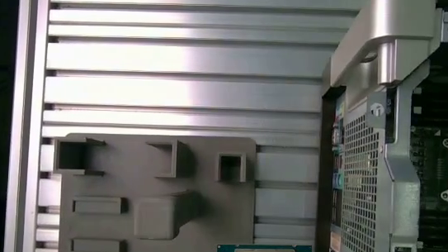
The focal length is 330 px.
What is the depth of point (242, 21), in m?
0.375
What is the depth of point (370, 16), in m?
0.210
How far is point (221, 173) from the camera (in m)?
0.354
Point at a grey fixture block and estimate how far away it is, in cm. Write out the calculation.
Pixel: (82, 247)
Endpoints: (71, 247), (125, 249)
Span in the image = √((125 − 71)² + (249 − 247)²) = 54 px
Physical span ≈ 5.9 cm
Distance from the camera = focal length × physical span / span in the image = 330 × 5.9 / 54 = 36.1 cm
